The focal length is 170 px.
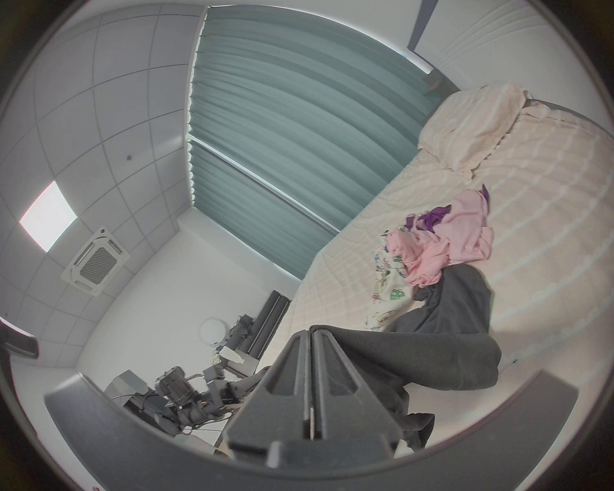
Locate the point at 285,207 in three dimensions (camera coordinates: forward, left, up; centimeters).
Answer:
(214.0, 27.1, 50.2)

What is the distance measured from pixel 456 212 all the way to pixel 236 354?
2918mm

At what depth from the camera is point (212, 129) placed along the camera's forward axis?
1.664m

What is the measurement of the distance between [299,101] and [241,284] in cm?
301.3

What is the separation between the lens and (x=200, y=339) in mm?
2322

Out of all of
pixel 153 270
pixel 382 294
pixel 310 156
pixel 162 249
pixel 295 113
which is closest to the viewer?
pixel 382 294

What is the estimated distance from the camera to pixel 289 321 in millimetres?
1296

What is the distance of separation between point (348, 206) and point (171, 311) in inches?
130.53

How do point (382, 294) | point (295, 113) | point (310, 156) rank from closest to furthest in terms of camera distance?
point (382, 294)
point (295, 113)
point (310, 156)

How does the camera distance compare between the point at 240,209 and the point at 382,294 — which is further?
the point at 240,209

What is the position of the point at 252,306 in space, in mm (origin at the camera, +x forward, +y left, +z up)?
(2946, 1018, -1142)

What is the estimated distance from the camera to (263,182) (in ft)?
6.466

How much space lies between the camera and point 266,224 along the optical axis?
254.2 centimetres

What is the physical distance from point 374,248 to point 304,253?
1943mm

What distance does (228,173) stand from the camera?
2.101 meters

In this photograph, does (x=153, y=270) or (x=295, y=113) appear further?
(x=153, y=270)

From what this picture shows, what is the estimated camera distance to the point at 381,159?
51.41 inches

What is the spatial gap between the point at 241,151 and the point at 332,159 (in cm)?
112.2

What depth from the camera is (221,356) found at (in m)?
2.061

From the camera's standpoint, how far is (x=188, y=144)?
194.1 centimetres

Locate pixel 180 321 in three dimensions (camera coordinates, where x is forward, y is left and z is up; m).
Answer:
(2.325, 2.202, -1.324)

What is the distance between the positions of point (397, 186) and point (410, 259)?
0.719 m

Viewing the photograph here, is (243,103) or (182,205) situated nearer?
(243,103)
